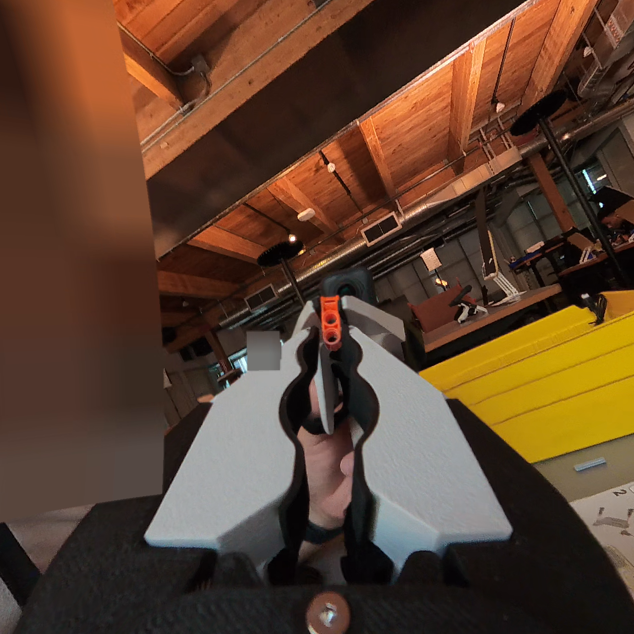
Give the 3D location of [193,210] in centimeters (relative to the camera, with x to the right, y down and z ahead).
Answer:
(-117.3, -96.1, 375.3)

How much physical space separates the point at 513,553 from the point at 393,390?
4.6cm

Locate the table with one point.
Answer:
(552, 473)

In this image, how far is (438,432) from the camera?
81mm

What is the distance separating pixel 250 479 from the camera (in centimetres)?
7.1

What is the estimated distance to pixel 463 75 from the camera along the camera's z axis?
4.50m

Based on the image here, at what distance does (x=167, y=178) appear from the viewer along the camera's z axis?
3.54 meters

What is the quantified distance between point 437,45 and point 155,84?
1942 millimetres

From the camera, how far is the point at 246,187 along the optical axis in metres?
3.55

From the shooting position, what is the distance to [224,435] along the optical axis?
0.08 m

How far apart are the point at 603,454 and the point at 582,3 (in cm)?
560.2

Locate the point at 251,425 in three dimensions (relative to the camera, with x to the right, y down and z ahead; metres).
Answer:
(-0.015, 0.027, 0.086)

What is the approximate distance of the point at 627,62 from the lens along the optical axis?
16.696 feet

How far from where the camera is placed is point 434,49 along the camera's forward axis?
267.9 centimetres

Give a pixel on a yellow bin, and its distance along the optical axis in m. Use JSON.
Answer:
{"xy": [586, 376], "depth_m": 0.307}
